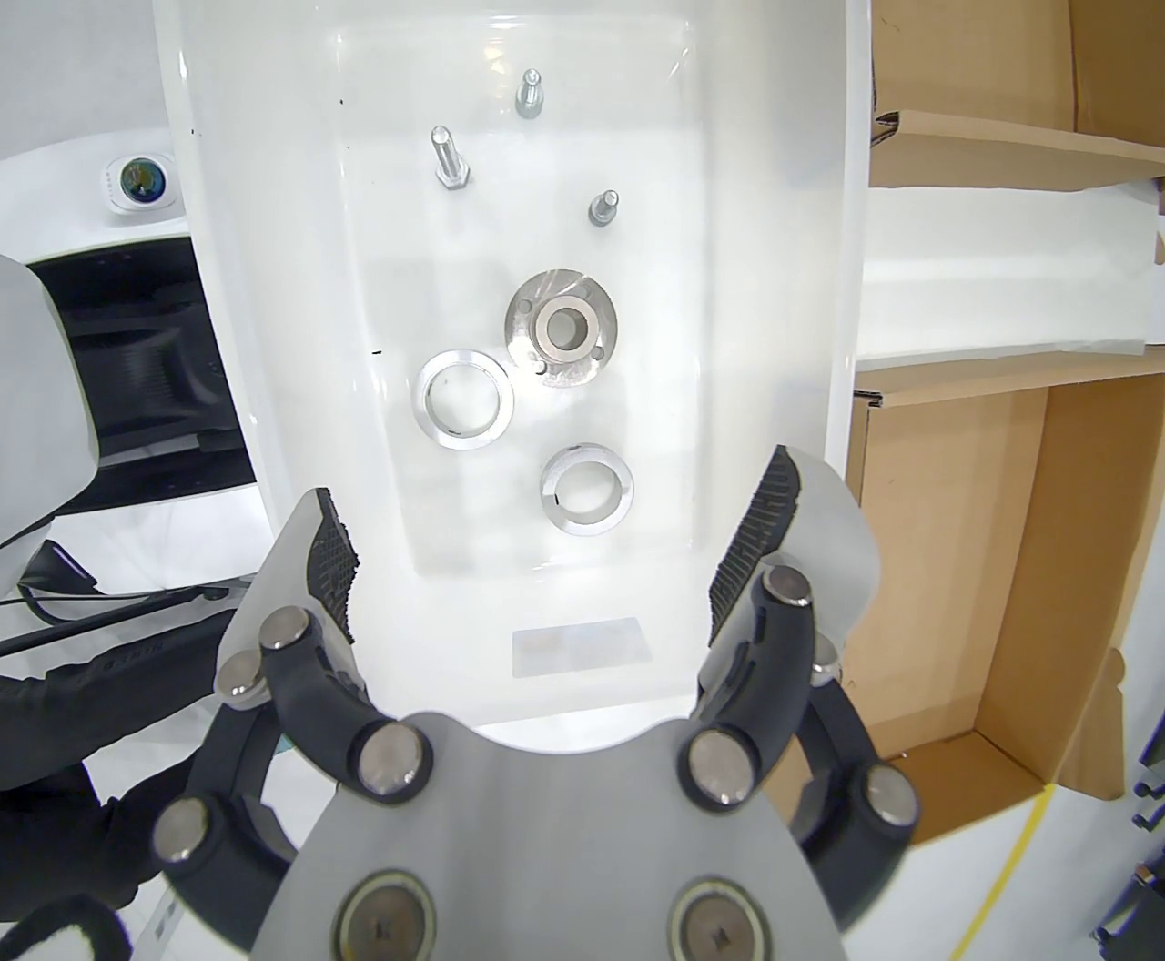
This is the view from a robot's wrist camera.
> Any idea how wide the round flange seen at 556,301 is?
about 0.056 m
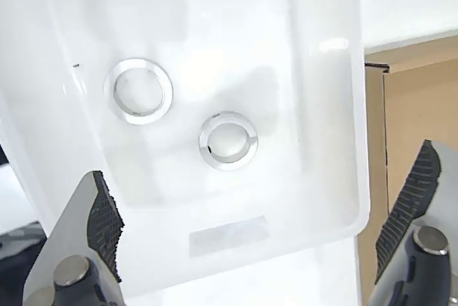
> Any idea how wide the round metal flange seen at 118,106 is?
about 0.050 m
